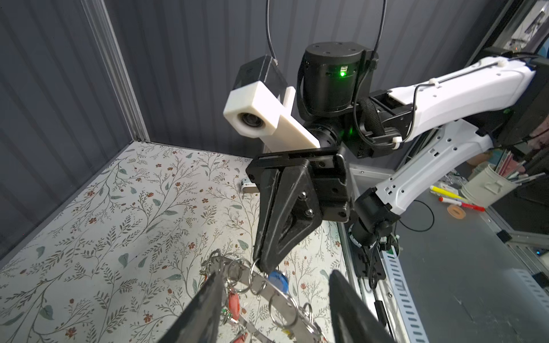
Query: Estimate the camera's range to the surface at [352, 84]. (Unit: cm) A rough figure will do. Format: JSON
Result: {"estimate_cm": 20}
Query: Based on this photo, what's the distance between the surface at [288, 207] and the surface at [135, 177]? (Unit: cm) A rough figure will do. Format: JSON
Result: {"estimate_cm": 59}
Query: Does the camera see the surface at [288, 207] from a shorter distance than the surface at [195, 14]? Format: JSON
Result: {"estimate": true}
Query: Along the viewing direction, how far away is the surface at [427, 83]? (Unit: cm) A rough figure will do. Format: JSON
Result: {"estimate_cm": 29}
